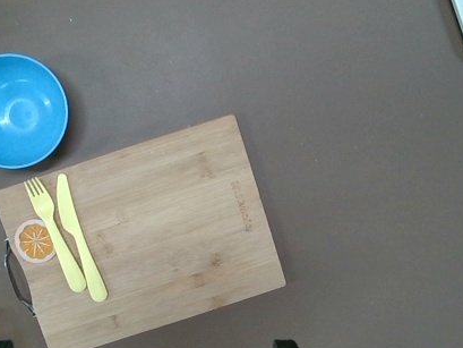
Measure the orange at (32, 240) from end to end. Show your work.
Real span: about 5.7 cm
Opposite edges: (24, 222), (41, 262)
Span in the image = sqrt((41 - 24)^2 + (262 - 222)^2) = 43 px
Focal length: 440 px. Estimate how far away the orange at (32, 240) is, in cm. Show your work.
Distance from the camera = focal length * real span / span in the image = 440 * 5.7 / 43 = 58.3 cm
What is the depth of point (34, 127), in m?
0.55
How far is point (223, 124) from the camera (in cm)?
55.8
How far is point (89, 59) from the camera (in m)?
0.56
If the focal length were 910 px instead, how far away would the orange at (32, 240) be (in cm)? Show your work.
Distance from the camera = focal length * real span / span in the image = 910 * 5.7 / 43 = 120.6 cm
